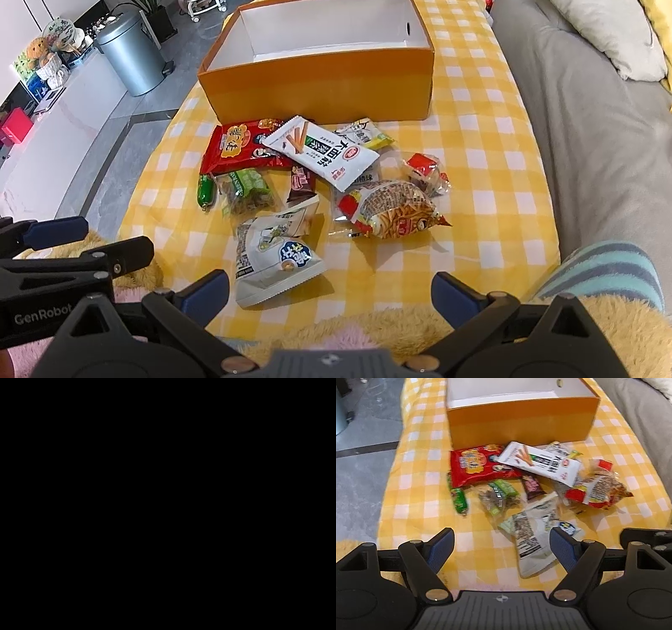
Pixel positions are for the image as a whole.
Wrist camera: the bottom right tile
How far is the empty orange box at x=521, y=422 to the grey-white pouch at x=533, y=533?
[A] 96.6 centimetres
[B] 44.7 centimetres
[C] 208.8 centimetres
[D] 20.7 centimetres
D
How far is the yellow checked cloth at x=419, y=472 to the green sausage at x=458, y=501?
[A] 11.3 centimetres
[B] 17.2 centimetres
A
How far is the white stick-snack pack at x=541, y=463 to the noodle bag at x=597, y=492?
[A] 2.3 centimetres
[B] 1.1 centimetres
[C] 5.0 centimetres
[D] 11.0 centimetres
D
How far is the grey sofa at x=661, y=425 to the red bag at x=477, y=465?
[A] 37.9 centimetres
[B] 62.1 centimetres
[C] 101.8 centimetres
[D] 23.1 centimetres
B
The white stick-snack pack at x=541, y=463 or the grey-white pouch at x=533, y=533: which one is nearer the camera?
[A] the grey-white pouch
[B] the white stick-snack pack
A
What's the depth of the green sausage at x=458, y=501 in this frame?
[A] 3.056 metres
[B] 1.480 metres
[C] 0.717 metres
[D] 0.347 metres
D
